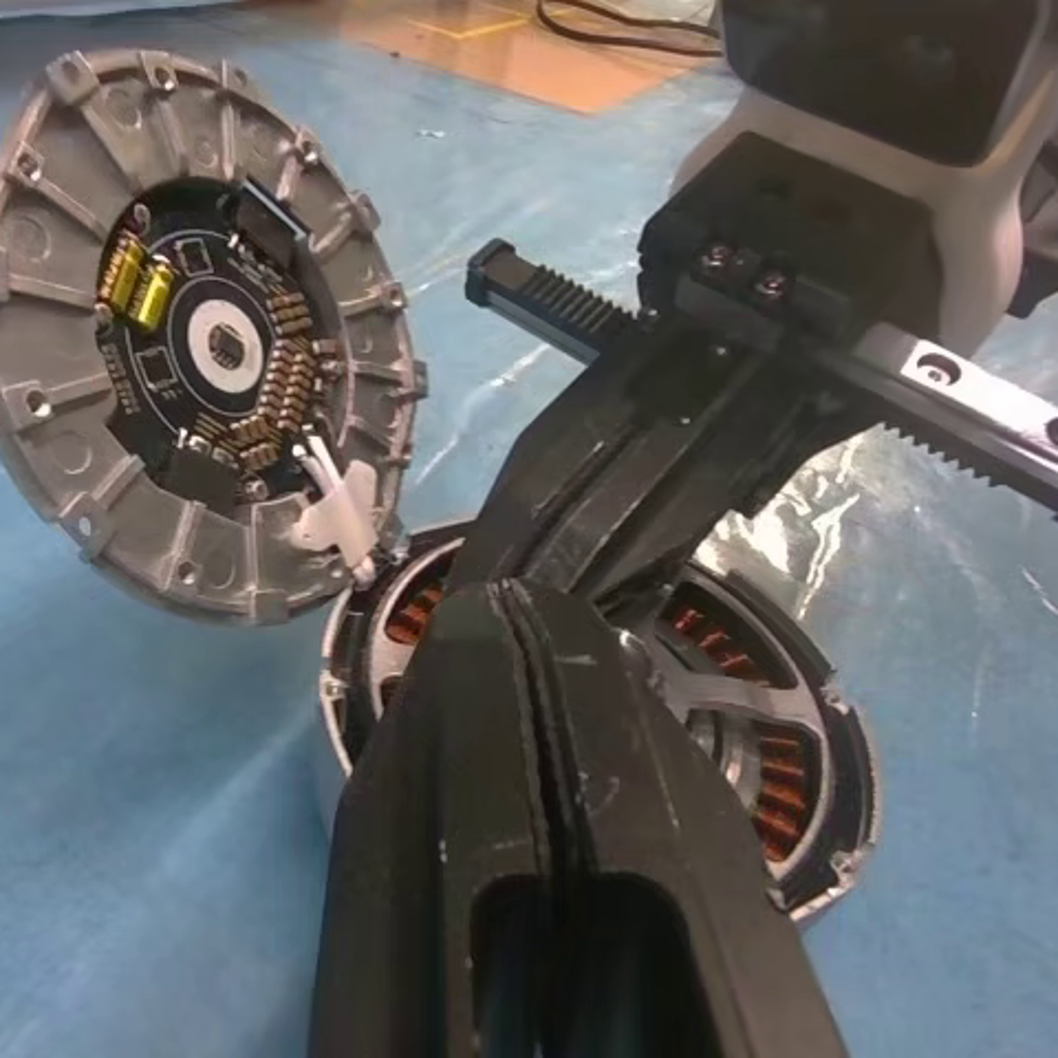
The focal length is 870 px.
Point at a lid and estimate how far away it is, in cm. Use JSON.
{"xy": [195, 375], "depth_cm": 13.5}
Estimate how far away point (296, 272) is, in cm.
15.6
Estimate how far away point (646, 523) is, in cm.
12.7
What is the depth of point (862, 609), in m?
0.22
